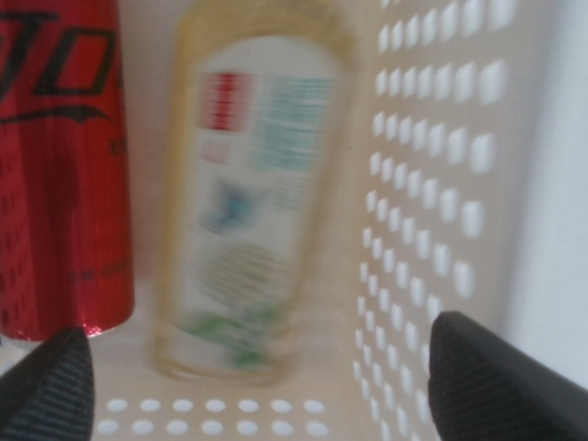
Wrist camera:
- If we want the yellow-tea bottle at [254, 195] and the red soda can at [45, 159] less likely to touch, which way should the red soda can at [45, 159] be nudged sideways in the picture, left or right?
[1] right [2] left
- [2]
- When passing the red soda can at [45, 159] over to the yellow-tea bottle at [254, 195], does the object travel leftward in the photo?
[1] no [2] yes
- [1]
